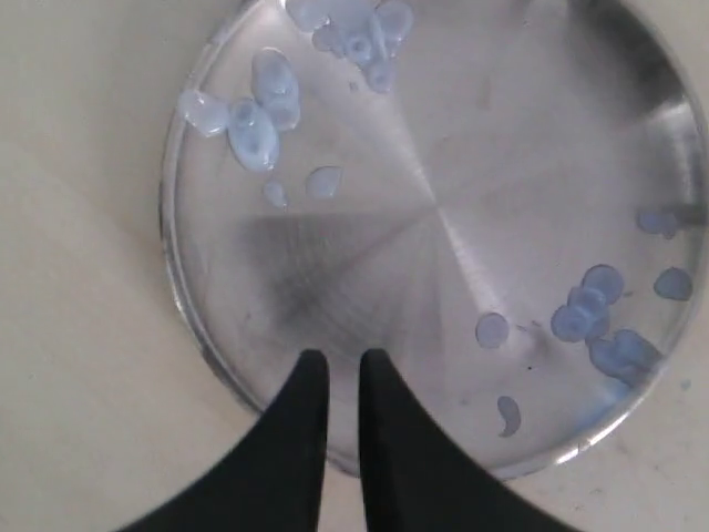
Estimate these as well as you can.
> depth from camera for the steel plate seen at (443, 212)
21.2 centimetres
> Given the point at (199, 290) and the point at (193, 490), return the one closer to the camera.
the point at (193, 490)
> What is the distance between the point at (193, 490) and the steel plate seen at (443, 212), measured point to point?
16.0 centimetres
> Straight-line distance, the point at (655, 101) to the point at (537, 118)?
4.2 centimetres
> Estimate how far from the lens the point at (106, 227) is.
20.7 centimetres
> If I drew a straight line from the point at (106, 227) to the point at (199, 290), how long would it be?
4.5 centimetres
> How far apart are the point at (644, 321) and the point at (605, 43) in real space, point to point?
10.6 centimetres
> Can you tell how far the point at (655, 101) is from the camera?
20.6 centimetres
